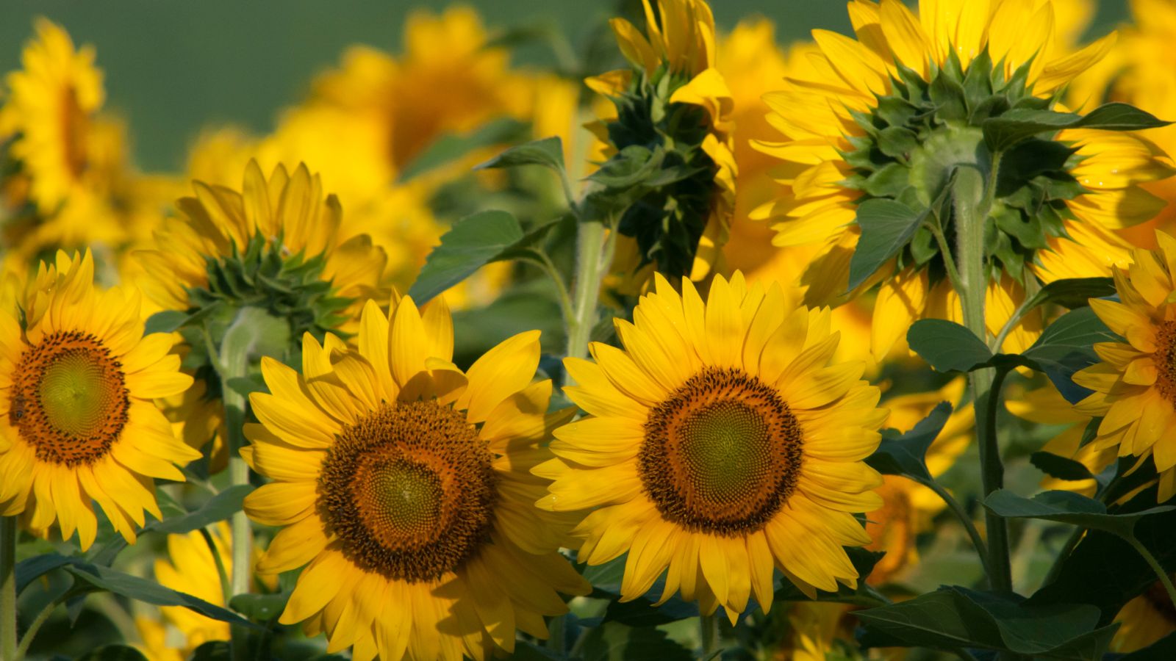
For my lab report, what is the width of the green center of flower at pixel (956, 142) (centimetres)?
13.1 cm
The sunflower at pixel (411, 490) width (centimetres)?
19.4 cm
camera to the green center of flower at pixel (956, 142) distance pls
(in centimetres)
110.1 cm
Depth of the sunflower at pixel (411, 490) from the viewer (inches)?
41.9 in
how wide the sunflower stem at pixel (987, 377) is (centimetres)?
2.0 cm
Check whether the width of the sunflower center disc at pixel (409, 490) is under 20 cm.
yep
